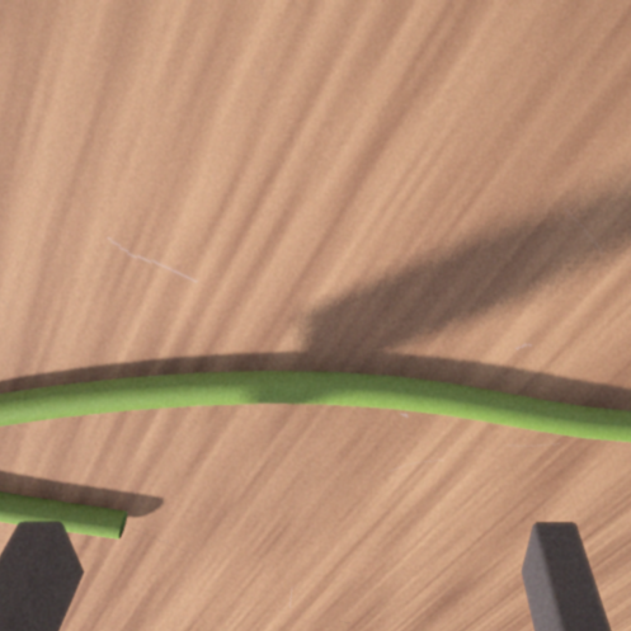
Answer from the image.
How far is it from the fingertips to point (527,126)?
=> 7.0 centimeters
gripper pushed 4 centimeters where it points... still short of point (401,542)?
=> no
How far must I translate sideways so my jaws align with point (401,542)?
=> 1.7 centimeters to the right
